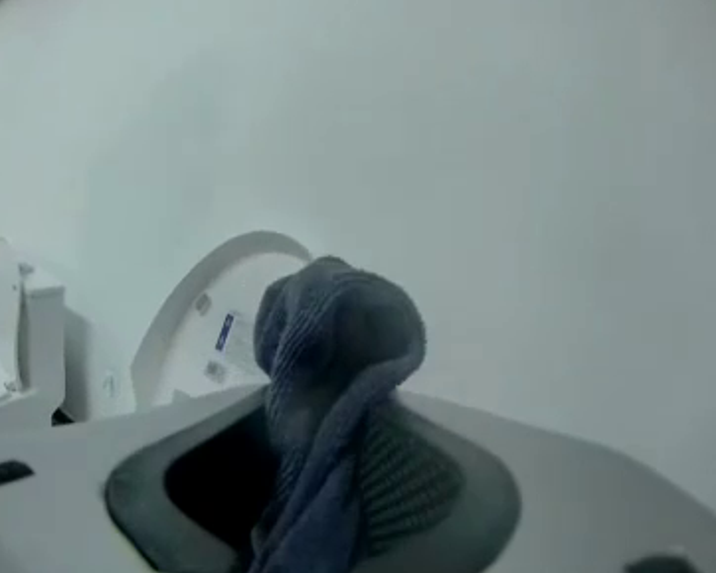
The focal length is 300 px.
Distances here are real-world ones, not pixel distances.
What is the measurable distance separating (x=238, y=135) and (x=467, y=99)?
48.4cm

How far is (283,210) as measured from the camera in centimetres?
56.2

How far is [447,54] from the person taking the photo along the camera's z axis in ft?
1.589

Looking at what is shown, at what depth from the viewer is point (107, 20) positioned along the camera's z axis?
1.841 ft

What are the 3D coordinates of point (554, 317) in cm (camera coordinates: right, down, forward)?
(36.8, 6.5, 52.2)

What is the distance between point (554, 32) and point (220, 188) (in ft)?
2.670

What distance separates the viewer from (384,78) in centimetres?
50.6

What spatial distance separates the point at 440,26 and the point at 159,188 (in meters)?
0.750

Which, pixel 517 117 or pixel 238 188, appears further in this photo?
pixel 238 188

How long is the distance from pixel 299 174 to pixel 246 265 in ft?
0.688

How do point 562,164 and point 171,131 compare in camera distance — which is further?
point 171,131

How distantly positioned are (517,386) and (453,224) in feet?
1.084

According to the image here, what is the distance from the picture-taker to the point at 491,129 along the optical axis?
495 mm

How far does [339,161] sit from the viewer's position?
21.16 inches

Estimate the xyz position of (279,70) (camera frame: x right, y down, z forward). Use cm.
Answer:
(-16.1, -47.3, 52.8)

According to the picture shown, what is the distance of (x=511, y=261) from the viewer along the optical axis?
52.1 cm

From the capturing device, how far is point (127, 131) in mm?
594

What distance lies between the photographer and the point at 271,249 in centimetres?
52.8

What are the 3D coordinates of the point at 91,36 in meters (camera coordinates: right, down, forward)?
(-0.946, -0.889, 0.575)

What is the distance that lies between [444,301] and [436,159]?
262 mm
